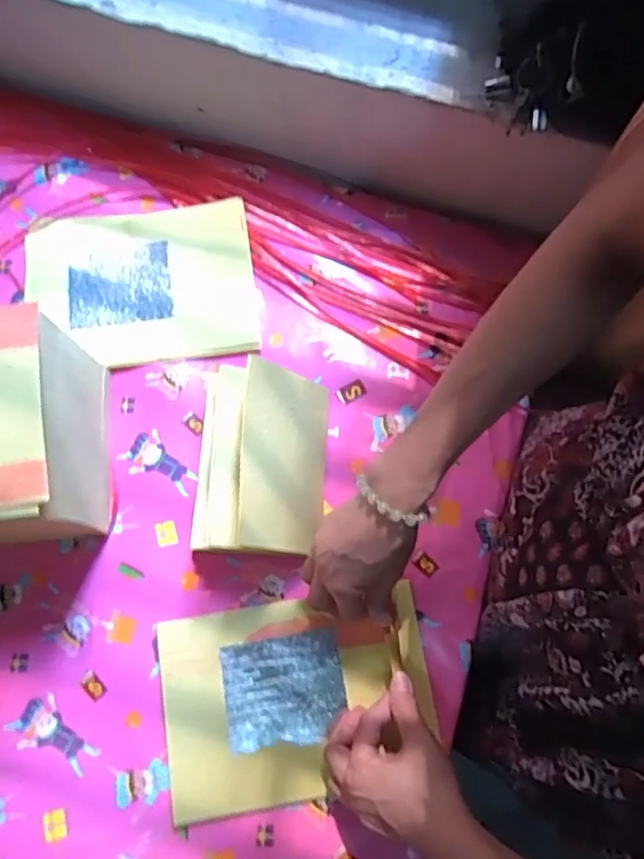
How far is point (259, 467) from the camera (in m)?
0.492
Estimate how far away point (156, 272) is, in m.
0.619
